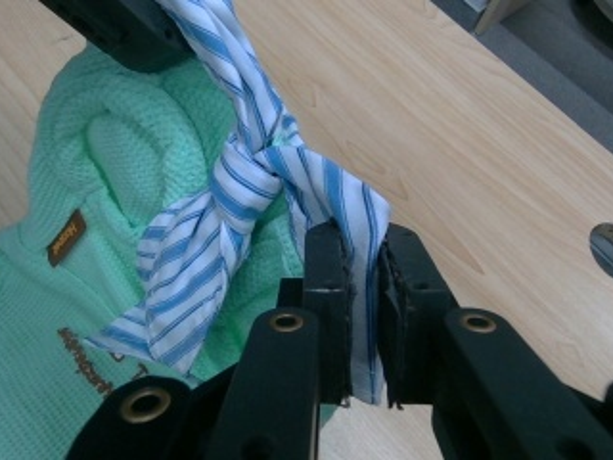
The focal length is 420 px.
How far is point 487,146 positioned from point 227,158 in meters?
0.282

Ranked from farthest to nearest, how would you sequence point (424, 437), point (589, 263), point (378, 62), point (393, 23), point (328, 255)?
point (393, 23) → point (378, 62) → point (589, 263) → point (424, 437) → point (328, 255)

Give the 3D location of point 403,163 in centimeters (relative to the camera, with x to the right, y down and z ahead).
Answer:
(7.1, -4.8, 30.2)

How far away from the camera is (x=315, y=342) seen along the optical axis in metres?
0.063

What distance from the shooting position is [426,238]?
27.7 centimetres

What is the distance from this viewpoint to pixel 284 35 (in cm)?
34.1

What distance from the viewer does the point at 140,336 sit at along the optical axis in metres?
0.104

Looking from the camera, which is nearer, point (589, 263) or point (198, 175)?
point (198, 175)

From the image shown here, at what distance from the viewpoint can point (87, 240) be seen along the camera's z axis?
13.3 cm

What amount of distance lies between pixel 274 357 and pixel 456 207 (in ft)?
0.853

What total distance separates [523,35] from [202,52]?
1.476 metres

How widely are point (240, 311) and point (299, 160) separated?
0.044m

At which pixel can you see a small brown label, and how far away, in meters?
[66,236], 0.139 meters

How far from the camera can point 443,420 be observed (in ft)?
0.228

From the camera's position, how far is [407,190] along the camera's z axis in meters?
0.292

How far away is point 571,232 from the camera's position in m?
0.298

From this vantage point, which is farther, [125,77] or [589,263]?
[589,263]

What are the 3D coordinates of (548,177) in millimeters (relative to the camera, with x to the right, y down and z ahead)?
(190, -41, 318)
